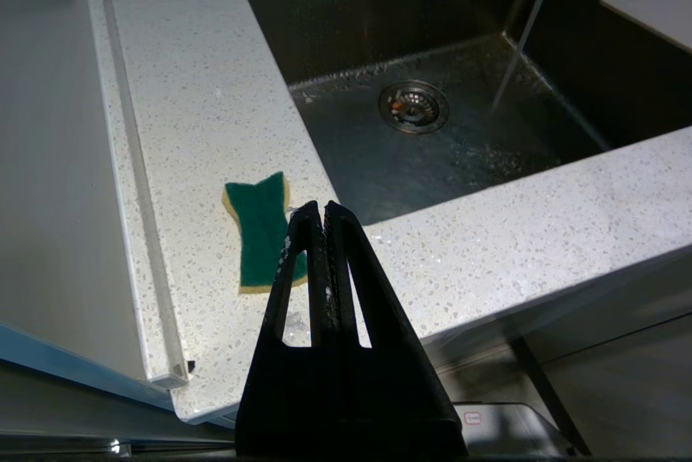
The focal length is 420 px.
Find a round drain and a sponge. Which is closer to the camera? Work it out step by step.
Round drain: pixel (412, 100), depth ≈ 71.4 cm
Sponge: pixel (255, 203), depth ≈ 35.0 cm
Depths: 35.0 < 71.4
Answer: sponge
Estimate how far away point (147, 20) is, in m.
0.46
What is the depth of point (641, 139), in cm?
59.5
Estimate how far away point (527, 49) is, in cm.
73.7
